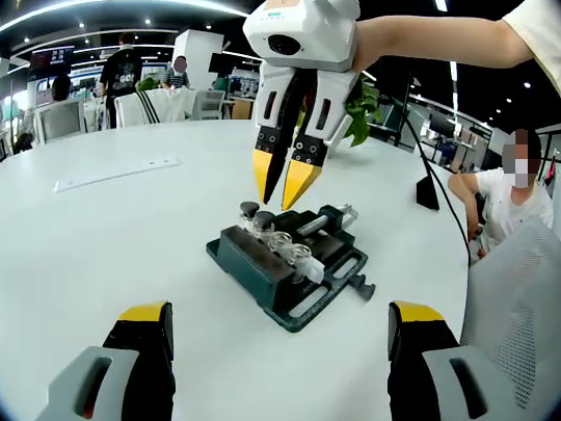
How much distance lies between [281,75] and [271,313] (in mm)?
211

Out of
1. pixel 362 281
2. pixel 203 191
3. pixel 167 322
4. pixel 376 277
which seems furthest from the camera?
pixel 203 191

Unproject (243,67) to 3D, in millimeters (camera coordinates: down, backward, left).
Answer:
(-3951, -5057, 1003)

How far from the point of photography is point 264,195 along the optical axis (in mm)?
206

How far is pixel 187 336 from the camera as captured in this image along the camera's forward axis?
146 mm

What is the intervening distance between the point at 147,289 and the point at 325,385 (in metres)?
0.181

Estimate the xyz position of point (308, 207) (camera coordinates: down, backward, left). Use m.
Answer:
(-0.006, -0.382, -0.048)

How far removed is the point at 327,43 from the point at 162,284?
243mm

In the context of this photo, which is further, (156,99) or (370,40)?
(156,99)

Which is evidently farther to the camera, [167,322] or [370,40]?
[370,40]

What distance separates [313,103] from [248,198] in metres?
0.235

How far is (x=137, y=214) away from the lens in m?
0.272

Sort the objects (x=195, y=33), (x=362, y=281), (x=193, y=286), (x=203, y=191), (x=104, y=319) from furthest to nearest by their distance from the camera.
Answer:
(x=195, y=33)
(x=203, y=191)
(x=362, y=281)
(x=193, y=286)
(x=104, y=319)

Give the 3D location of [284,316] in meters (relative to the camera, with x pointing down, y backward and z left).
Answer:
(0.094, -0.178, -0.003)

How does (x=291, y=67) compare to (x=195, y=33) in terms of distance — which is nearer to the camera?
(x=291, y=67)

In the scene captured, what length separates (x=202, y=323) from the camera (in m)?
0.160

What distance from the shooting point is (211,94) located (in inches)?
101.74

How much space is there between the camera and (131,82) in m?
1.493

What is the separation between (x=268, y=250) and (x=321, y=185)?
0.323 m

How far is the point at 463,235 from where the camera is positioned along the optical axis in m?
0.395

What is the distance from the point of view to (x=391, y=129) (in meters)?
1.708

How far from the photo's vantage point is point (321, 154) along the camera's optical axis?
0.566 feet

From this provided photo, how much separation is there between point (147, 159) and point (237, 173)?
24.0 cm
